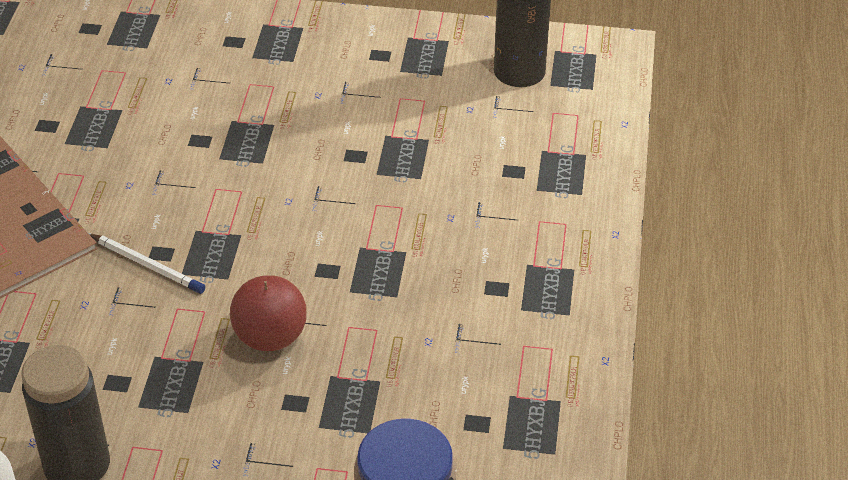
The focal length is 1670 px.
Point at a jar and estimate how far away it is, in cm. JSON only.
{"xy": [65, 414], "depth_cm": 143.6}
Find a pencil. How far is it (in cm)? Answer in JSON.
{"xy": [149, 263], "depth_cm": 170.2}
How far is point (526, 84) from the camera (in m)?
1.909
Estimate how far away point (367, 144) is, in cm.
184.3
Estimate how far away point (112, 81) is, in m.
1.915
